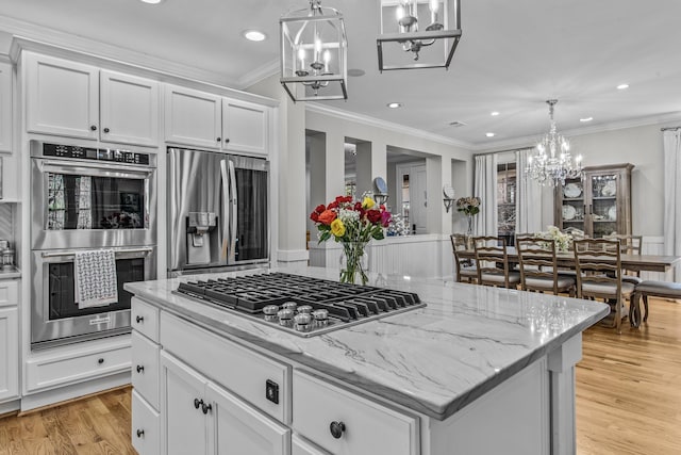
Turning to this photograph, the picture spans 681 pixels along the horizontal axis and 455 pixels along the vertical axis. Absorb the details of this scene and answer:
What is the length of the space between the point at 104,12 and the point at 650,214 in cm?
706

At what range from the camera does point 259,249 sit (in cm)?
353

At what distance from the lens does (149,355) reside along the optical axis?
1.80 m

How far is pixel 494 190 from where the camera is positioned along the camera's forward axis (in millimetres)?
7469

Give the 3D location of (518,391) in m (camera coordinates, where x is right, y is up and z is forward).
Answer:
(0.47, -0.43, 1.06)

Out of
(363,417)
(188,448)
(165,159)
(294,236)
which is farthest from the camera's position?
(294,236)

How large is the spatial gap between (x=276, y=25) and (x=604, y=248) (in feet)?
14.5

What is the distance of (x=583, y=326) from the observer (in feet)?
3.97

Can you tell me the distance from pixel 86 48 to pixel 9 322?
2.09 m

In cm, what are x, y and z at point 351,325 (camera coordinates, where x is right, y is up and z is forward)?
(3, -28, 116)

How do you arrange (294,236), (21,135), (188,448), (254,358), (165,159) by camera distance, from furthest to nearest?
(294,236) > (165,159) > (21,135) > (188,448) > (254,358)

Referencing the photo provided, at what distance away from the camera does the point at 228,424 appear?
125 cm

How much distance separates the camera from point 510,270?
528 centimetres

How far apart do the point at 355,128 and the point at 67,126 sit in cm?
365

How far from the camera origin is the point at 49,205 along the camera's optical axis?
8.46ft

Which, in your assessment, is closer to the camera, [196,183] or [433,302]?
[433,302]

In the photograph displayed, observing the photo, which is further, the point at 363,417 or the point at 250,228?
the point at 250,228

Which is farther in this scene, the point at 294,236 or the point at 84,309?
the point at 294,236

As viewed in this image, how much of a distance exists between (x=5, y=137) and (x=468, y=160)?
6.97 meters

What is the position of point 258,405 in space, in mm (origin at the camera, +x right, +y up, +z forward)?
(-230, -495, 1127)

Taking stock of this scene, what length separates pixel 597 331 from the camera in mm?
4180

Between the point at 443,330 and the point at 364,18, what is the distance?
100.0 inches

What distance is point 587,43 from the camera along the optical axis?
3.35 meters
